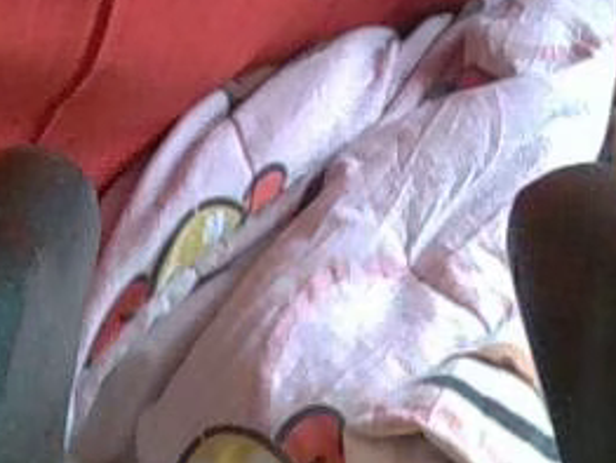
Q1. Which is farther away in this picture, pixel [59, 38] or pixel [198, 24]?
A1. pixel [198, 24]

Q2. What is the direct line distance between pixel [125, 443] and pixel [346, 137] in meters? No need to be exact.
A2. 0.19

Q3. Who's farther from the camera here, pixel [59, 349] or pixel [391, 266]?
A3. pixel [391, 266]

Q4. Depth to pixel [346, 137], please. I need it in meters. No need to be exact.
A4. 0.49

Q5. How far is pixel [391, 266] away from pixel [59, 38] in meters? No need to be exact.
A5. 0.24

Q6. What distance separates pixel [59, 349] from pixel [198, 24] in meters? No need to be exact.
A6. 0.25

